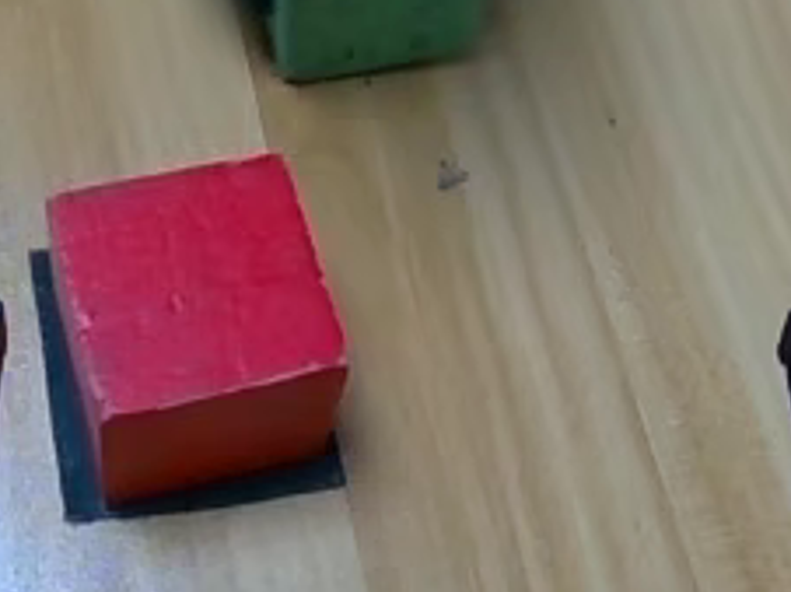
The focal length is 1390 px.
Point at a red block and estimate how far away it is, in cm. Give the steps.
Pixel: (194, 296)
Edge pixels: (166, 172), (237, 475)
Size in the image = √((237 - 166)² + (475 - 172)²) = 311 px
True size ≈ 5.4 cm
Depth = focal length × true size / size in the image = 1390 × 5.4 / 311 = 24.1 cm
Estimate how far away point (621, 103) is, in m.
0.30
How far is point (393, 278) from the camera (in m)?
0.27
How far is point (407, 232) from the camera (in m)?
0.28
